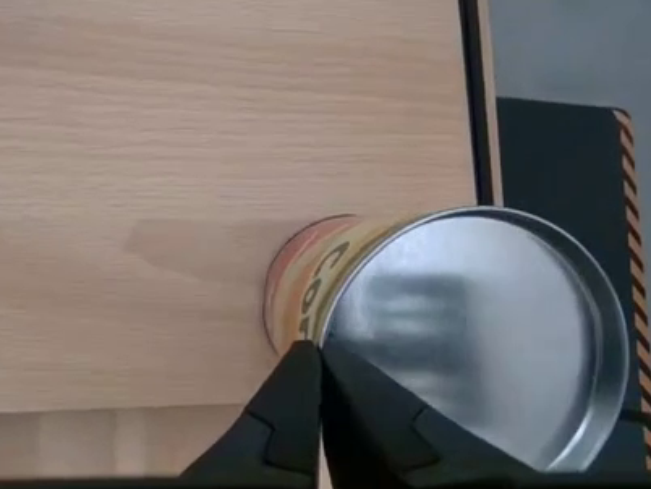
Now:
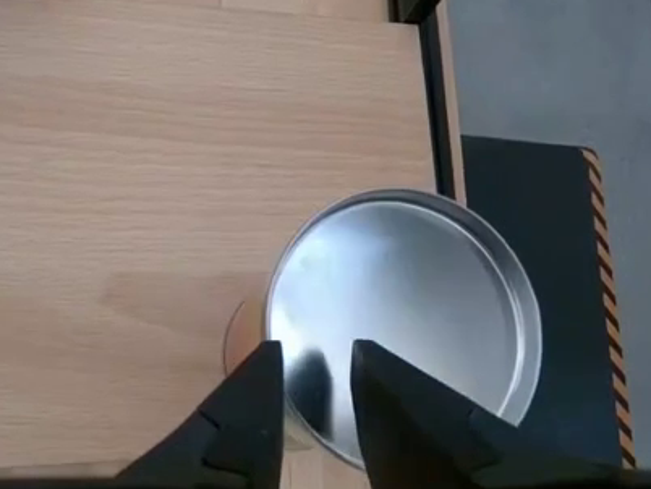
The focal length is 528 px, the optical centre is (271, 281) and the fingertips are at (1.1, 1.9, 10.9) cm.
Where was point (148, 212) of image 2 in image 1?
[173, 158]
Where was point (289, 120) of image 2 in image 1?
[318, 63]
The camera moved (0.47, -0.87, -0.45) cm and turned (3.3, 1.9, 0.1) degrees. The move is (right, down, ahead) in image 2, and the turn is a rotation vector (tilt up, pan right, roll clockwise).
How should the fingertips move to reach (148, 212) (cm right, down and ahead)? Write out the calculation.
Match in image 1: (173, 158)
Lens distortion: small
Without the rotation = (173, 158) rotated by (-3.3, -1.9, -0.1) degrees = (156, 189)
Disparity in y = 189 - 212 = -23 px
Pixels from centre = 189 - 281 = -92 px
Depth = (focal length * move down - pixels from centre * move ahead) / disparity = (528 * (-0.87) - (-92) * (-0.45)) / (-23) = (-459.36 - 41.4) / (-23) = -500.76 / (-23) = 21.8 cm
Right of the camera = (x - centre x) * depth / focal length = (148 - 271) * 21.8 / 528 = -5.1 cm
Down from the camera = (y - centre y) * depth / focal length = (212 - 281) * 21.8 / 528 = -2.8 cm
From the fingertips = (right, down, depth) - fingertips = (-5.1, -2.8, 21.8) - (1.1, 1.9, 10.9) = (-6.2, -4.7, 10.9) cm
Between the fingers? no
